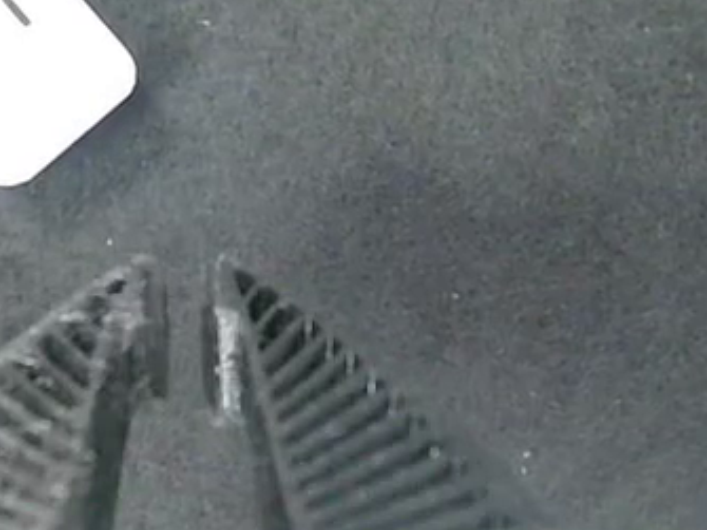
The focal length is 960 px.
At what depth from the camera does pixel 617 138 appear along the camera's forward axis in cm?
18.7

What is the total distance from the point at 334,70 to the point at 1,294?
0.237ft

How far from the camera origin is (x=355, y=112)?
0.577 ft

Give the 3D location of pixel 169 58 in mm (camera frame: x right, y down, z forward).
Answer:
(-33, -37, 167)

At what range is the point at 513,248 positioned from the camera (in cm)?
18.6

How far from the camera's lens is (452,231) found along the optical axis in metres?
0.183

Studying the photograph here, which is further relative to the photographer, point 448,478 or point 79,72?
point 79,72

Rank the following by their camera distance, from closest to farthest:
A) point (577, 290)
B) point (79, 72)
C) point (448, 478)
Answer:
point (448, 478) < point (79, 72) < point (577, 290)

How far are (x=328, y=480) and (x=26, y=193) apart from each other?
0.309ft

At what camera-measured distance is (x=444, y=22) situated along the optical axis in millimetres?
177

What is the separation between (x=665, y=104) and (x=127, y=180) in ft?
0.337

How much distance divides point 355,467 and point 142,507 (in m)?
0.091

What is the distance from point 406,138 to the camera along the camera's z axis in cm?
17.8

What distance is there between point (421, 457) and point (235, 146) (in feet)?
0.286

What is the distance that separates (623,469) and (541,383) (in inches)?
0.93

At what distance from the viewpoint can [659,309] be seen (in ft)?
0.635

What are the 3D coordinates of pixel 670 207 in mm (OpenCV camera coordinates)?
(60, -11, 191)

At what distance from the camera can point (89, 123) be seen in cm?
15.0

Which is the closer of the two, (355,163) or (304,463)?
(304,463)

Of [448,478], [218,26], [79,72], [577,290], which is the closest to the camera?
[448,478]

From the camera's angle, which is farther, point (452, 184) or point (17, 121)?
point (452, 184)

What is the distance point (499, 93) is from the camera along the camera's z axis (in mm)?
181

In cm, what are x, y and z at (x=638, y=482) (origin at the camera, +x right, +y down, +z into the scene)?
(5.4, 4.1, 19.7)
